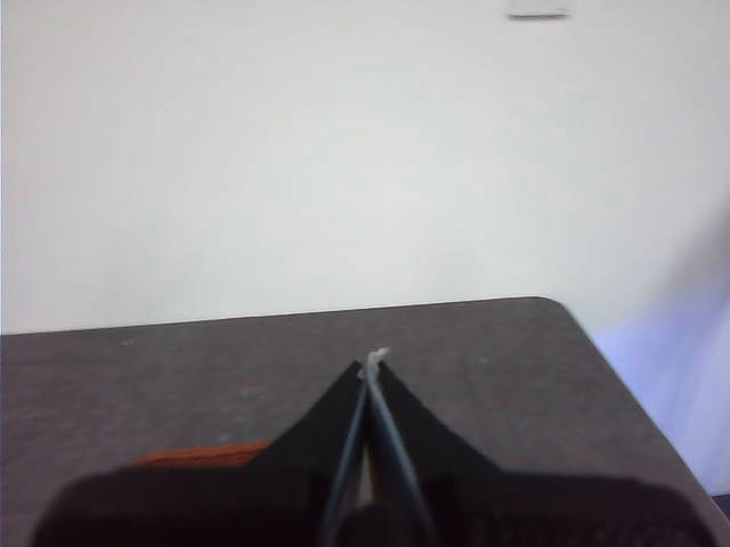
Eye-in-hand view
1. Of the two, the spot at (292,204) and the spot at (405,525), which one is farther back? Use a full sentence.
Seen from the camera, of the spot at (292,204) and the spot at (405,525) the further one is the spot at (292,204).
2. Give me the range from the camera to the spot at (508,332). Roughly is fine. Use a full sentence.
In camera coordinates, the spot at (508,332) has a depth of 868 mm.
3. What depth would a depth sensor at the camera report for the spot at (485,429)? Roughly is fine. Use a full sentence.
From the viewpoint of this photo, the spot at (485,429) is 676 mm away.
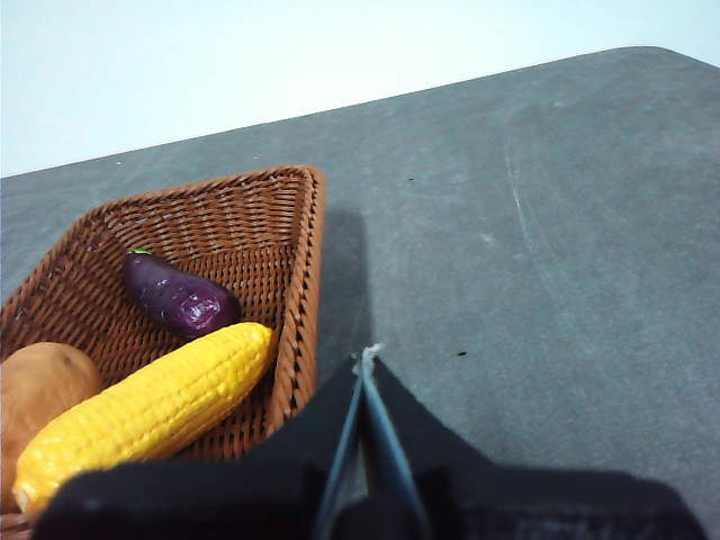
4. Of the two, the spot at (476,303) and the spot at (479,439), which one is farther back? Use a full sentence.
Seen from the camera, of the spot at (476,303) and the spot at (479,439) the further one is the spot at (476,303).
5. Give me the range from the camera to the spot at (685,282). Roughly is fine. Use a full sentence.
In camera coordinates, the spot at (685,282) has a depth of 304 mm.
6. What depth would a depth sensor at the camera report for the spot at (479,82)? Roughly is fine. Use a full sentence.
From the viewpoint of this photo, the spot at (479,82) is 697 mm away.
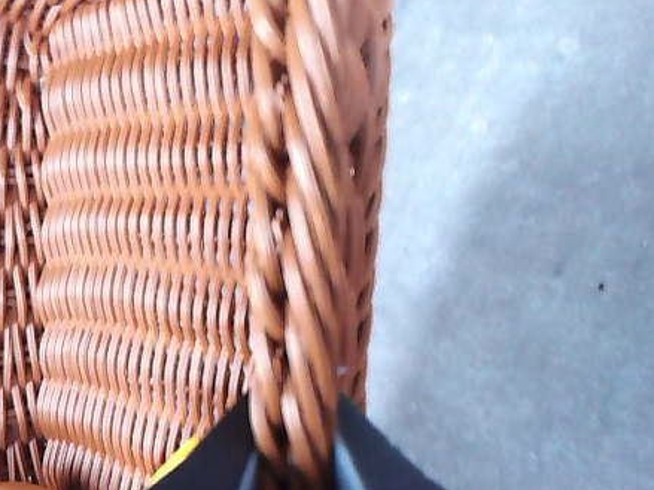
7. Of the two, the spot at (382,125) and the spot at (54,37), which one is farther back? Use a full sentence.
Seen from the camera, of the spot at (382,125) and the spot at (54,37) the further one is the spot at (54,37).
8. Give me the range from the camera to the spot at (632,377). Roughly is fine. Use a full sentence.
In camera coordinates, the spot at (632,377) has a depth of 343 mm.
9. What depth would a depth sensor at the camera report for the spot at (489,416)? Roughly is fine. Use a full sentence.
From the viewpoint of this photo, the spot at (489,416) is 367 mm away.
